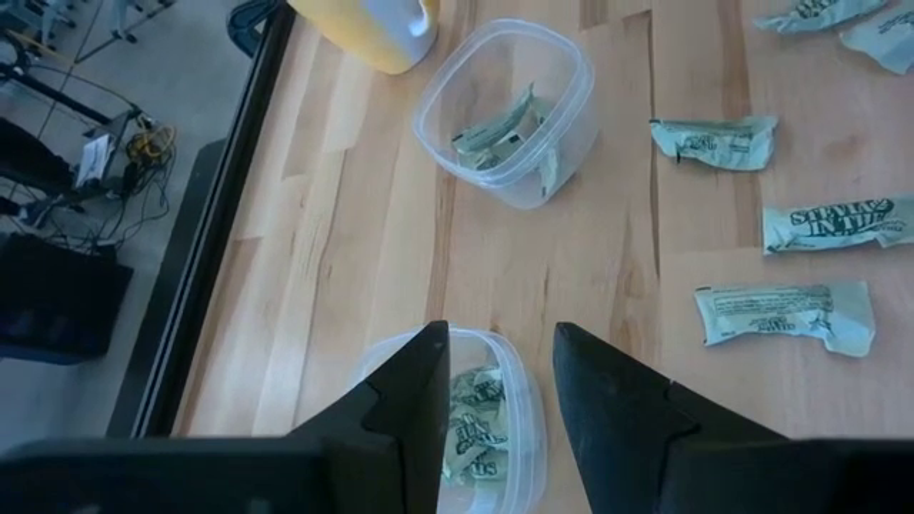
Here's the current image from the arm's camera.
<question>In which horizontal direction in the image must the green-and-white packet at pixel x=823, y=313 be moved to line up with the gripper?</question>
<answer>Left</answer>
<question>Which sideways move, left or right, lines the gripper up with the pale green-and-white paper wrapper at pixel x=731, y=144?</question>
<answer>Right</answer>
<question>Image-space vertical direction of the pale green-and-white paper wrapper relative to the green-and-white packet: up or down?</question>
<answer>Up</answer>
